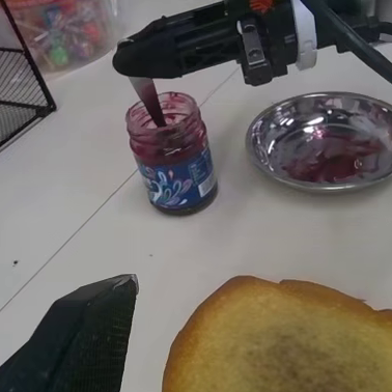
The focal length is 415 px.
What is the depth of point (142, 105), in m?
0.292
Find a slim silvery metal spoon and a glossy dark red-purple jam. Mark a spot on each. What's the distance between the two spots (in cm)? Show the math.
Slim silvery metal spoon: pixel (153, 103), depth ≈ 27.7 cm
Glossy dark red-purple jam: pixel (169, 156), depth ≈ 28.6 cm
Difference across the image ≈ 3.5 cm
Depth difference = 28.6 − 27.7 = 0.9 cm
Straight-line distance = √(difference across the image² + depth difference²) = √(3.5² + 0.9²) = 3.6 cm
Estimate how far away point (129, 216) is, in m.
0.338
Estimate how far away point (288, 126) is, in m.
0.379
